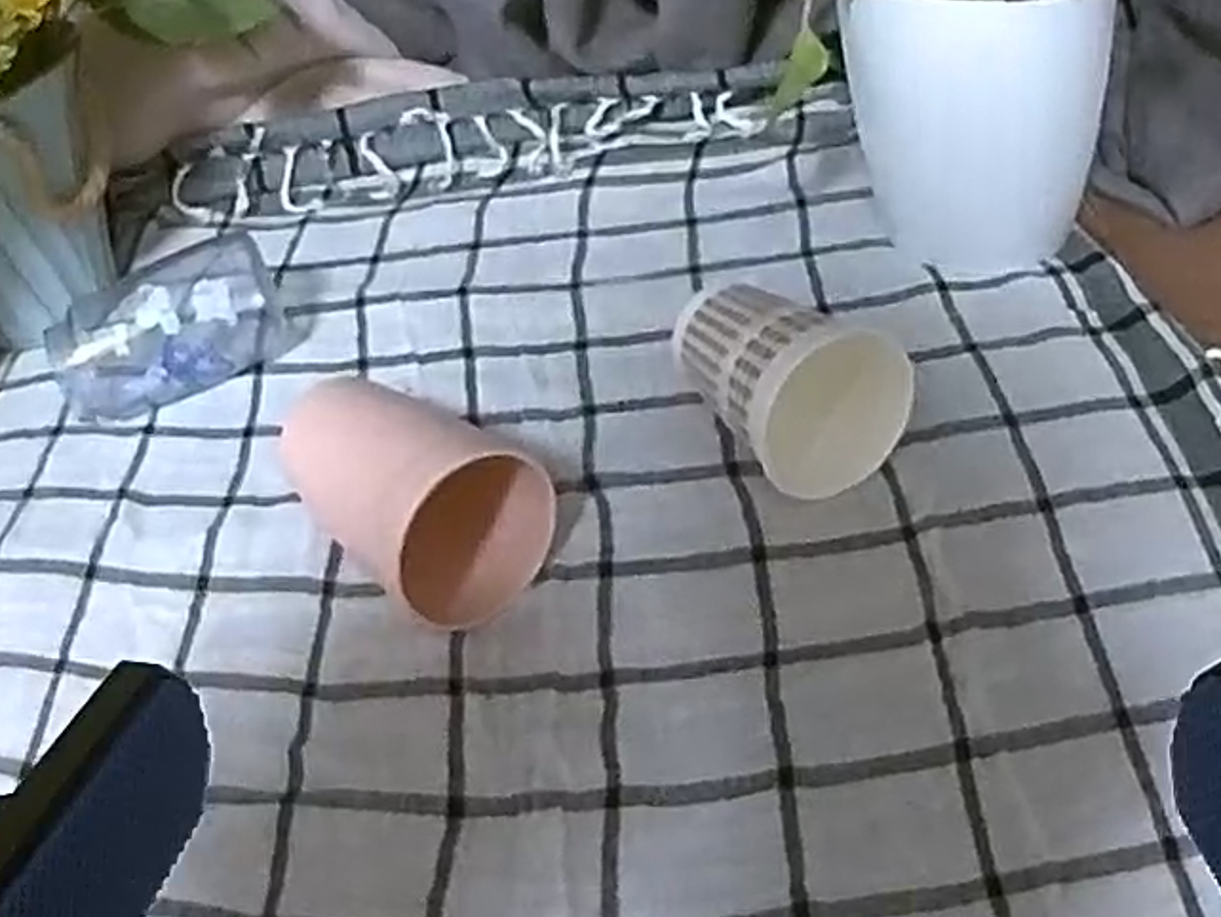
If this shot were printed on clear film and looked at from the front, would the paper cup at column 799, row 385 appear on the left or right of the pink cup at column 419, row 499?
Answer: right
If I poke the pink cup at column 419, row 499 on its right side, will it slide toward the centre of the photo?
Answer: no
